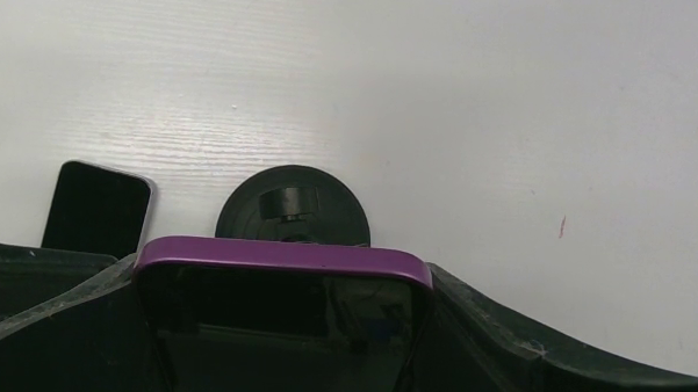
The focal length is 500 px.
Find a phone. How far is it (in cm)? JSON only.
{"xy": [285, 321], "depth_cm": 12.3}
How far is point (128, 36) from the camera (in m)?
0.37
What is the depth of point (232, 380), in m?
0.14
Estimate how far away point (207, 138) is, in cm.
37.3
